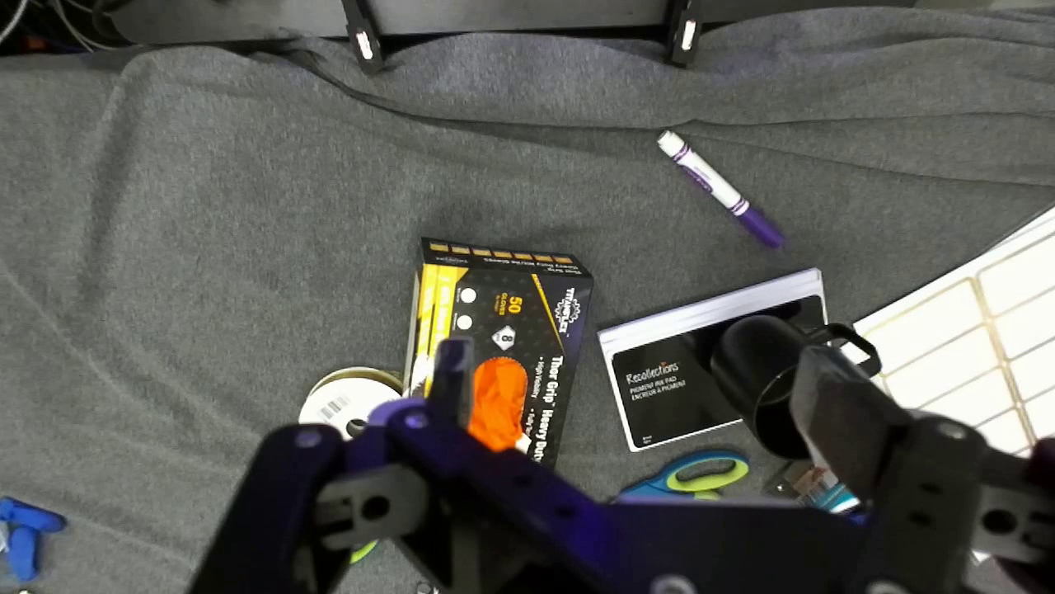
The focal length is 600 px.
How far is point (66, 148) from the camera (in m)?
0.479
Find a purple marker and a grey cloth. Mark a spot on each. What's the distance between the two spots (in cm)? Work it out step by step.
Purple marker: pixel (701, 172), depth ≈ 48.4 cm
Grey cloth: pixel (228, 184), depth ≈ 48.8 cm
Gap in the image plane ≈ 38.0 cm
Depth gap = 48.8 - 48.4 = 0.4 cm
Straight-line distance = √(gap in the image plane² + depth gap²) = √(38.0² + 0.4²) = 38.0 cm
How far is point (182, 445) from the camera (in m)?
0.561
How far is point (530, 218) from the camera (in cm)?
50.3
